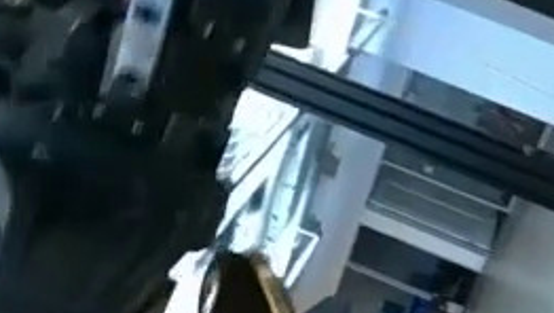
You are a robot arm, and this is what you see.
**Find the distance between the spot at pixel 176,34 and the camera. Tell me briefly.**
Somewhere near 175 mm.

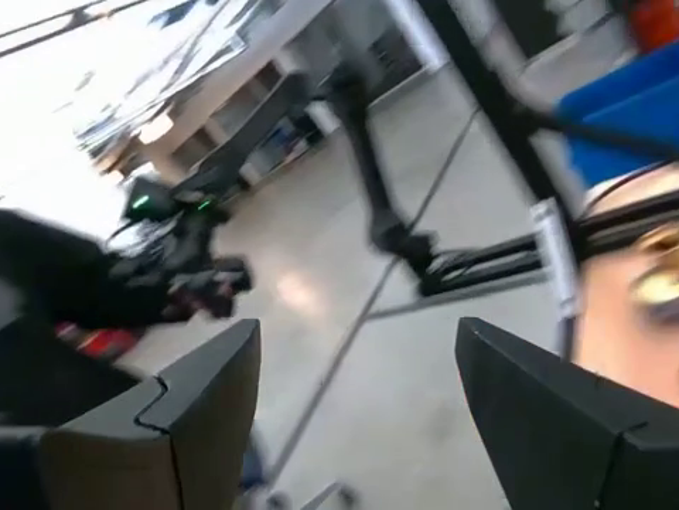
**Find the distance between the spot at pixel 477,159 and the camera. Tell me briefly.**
Somewhere near 3657 mm.

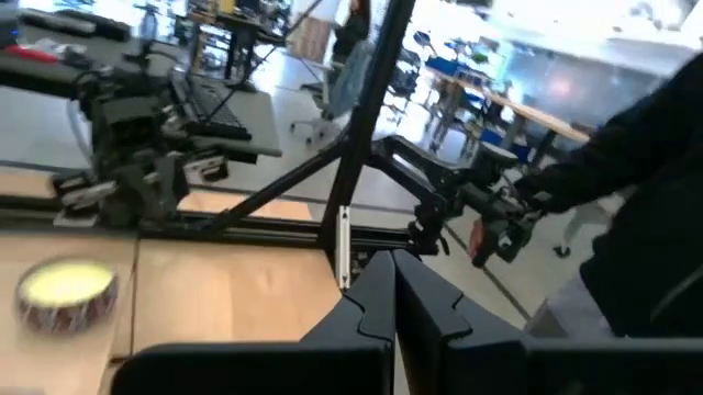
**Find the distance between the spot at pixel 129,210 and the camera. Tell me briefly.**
Somewhere near 391 mm.

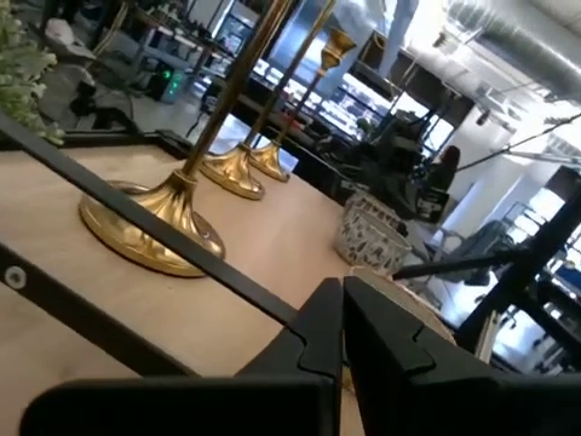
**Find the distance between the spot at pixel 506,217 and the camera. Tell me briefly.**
Somewhere near 3865 mm.

